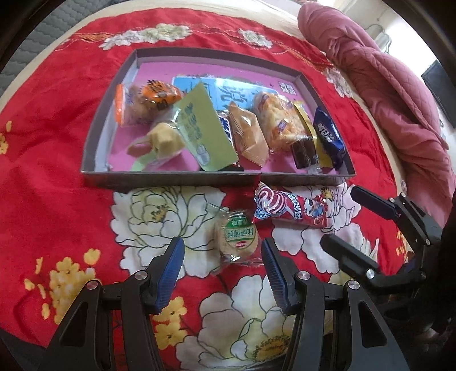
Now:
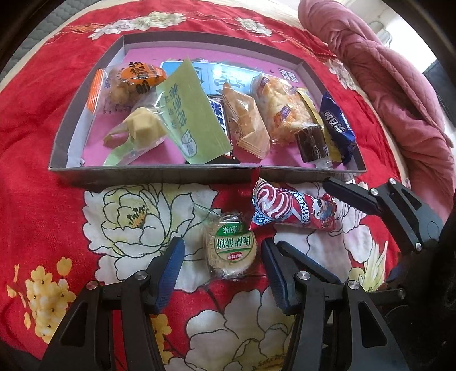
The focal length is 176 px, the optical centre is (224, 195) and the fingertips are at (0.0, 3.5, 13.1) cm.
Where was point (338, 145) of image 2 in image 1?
[329, 153]
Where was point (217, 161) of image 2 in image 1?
[226, 169]
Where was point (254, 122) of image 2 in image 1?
[256, 135]
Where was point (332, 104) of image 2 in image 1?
[324, 116]
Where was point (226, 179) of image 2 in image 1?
[233, 183]
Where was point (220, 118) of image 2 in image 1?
[227, 132]
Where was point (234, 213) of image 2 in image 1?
[240, 210]
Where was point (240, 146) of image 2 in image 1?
[244, 156]
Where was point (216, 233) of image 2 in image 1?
[226, 225]
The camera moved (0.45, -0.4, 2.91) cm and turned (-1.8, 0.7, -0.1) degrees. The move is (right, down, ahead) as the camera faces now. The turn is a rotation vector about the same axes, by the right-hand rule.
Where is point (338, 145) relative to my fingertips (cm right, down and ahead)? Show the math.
Match in image 1: (329, 153)
Lens distortion: too large to triangulate
Depth: about 15.2 cm
Right of the camera: about 12.0 cm
Down from the camera: about -5.3 cm
From the fingertips = (right, down, depth) - fingertips = (12.0, -5.3, 15.2) - (0.0, 3.5, 13.1) = (12.0, -8.8, 2.1) cm
Between the fingers? no
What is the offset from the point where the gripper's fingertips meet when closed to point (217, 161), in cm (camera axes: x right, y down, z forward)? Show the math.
Match in image 1: (226, 169)
Lens distortion: small
With the camera's turn undone = (226, 169) rotated by (1.8, -0.7, 0.1) degrees = (224, 163)
Parallax in x = 224 - 217 = 7 px, too small to triangulate
Depth: about 12.1 cm
Right of the camera = (x - centre x) * depth / focal length = (217 - 224) * 12.1 / 176 = -0.5 cm
Down from the camera = (y - centre y) * depth / focal length = (161 - 195) * 12.1 / 176 = -2.3 cm
From the fingertips = (right, down, depth) - fingertips = (-0.5, -2.3, 12.1) - (0.0, 3.5, 13.1) = (-0.5, -5.8, -1.0) cm
Between the fingers? no
